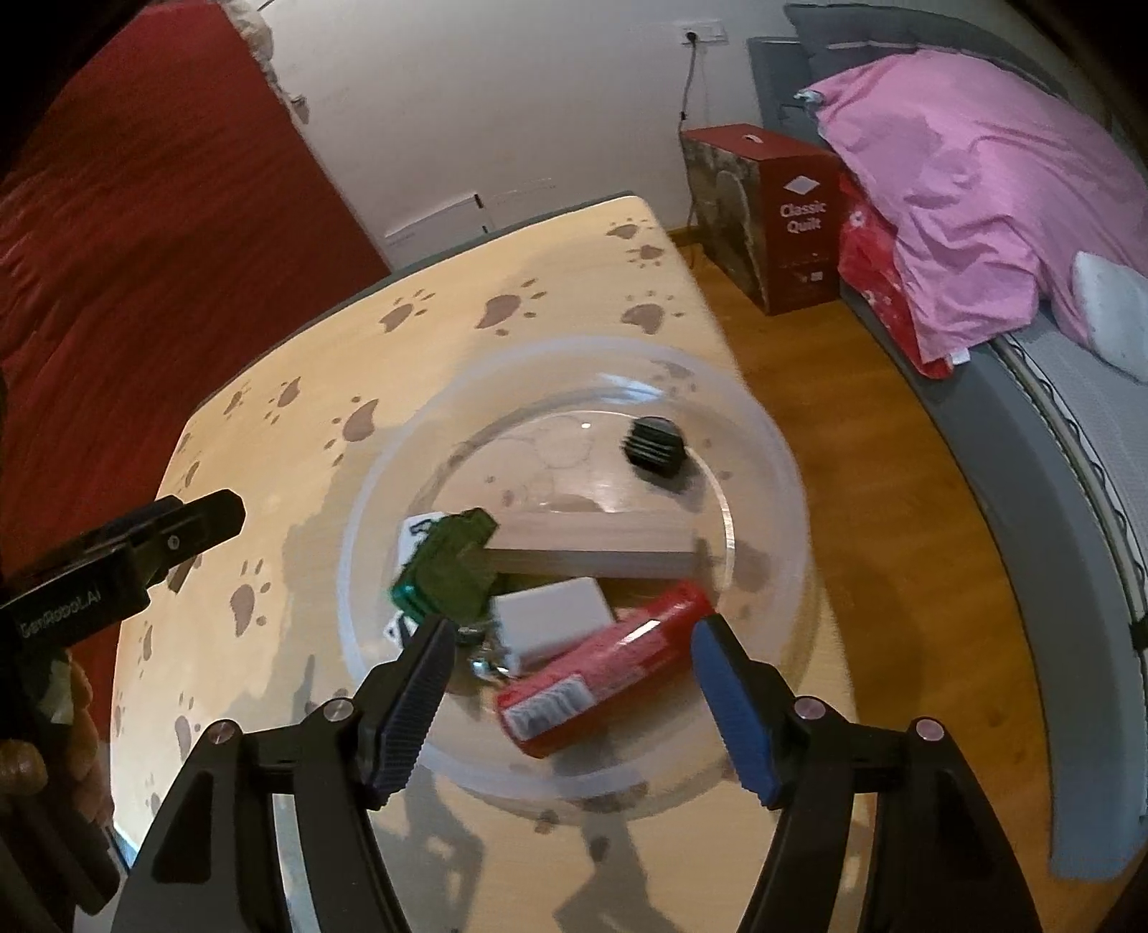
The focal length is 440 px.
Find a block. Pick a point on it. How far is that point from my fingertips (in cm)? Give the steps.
Where the fingertips would meet: at (580, 628), depth ~ 12.9 cm
Block: at (636, 545), depth ~ 17.8 cm
Ahead = object depth - fingertip depth = 17.8 - 12.9 = 4.9 cm
Right of the fingertips ~ 2.3 cm
Down from the fingertips ~ -2.1 cm
Total distance = sqrt(ahead**2 + right**2 + down**2) = sqrt(4.9**2 + 2.3**2 + (-2.1)**2) = 5.8 cm
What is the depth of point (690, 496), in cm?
21.0
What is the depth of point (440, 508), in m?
0.252
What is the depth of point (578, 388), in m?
0.262
